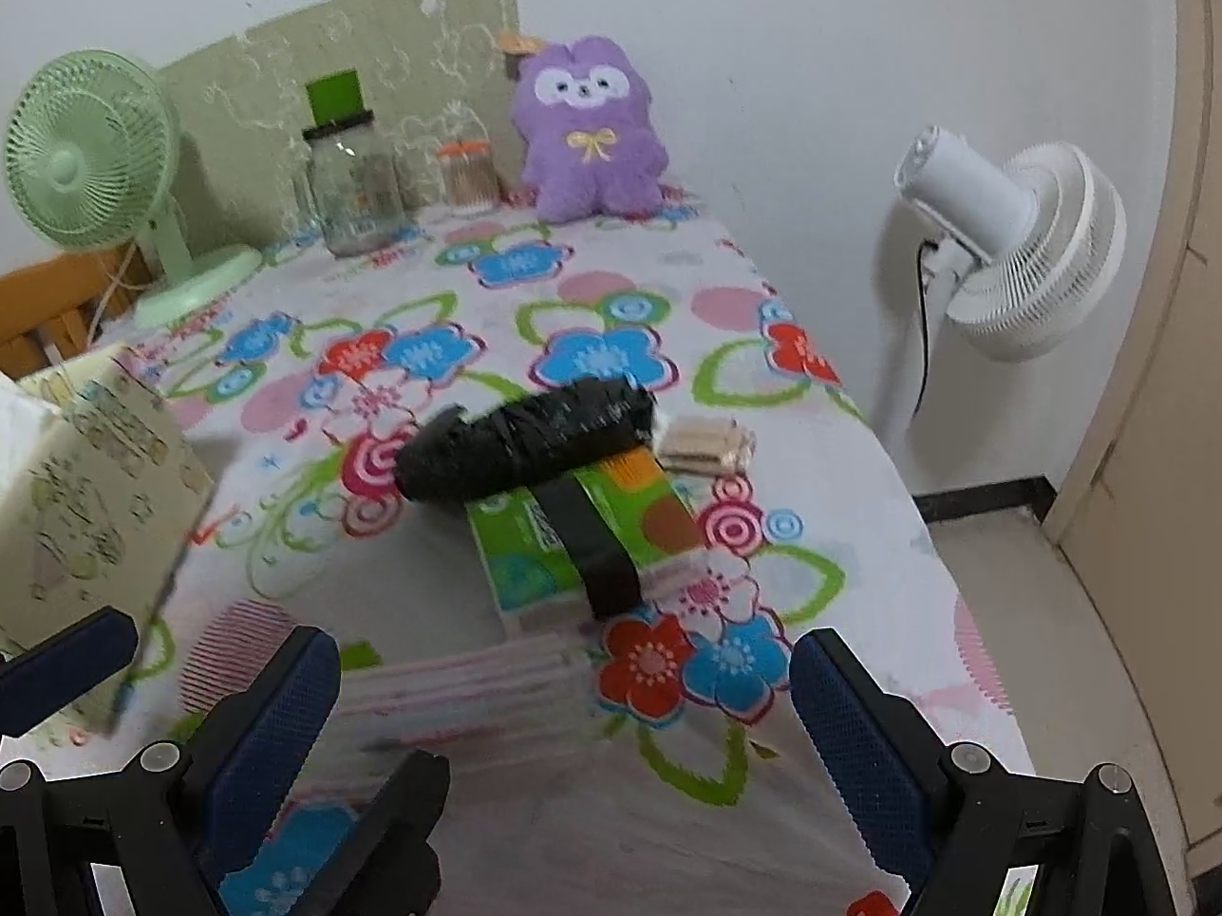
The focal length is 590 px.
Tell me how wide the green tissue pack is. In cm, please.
7.3 centimetres
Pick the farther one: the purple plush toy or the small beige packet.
the purple plush toy
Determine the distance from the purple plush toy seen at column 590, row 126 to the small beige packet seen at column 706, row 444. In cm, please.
39.0 centimetres
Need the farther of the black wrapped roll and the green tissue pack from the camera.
the black wrapped roll
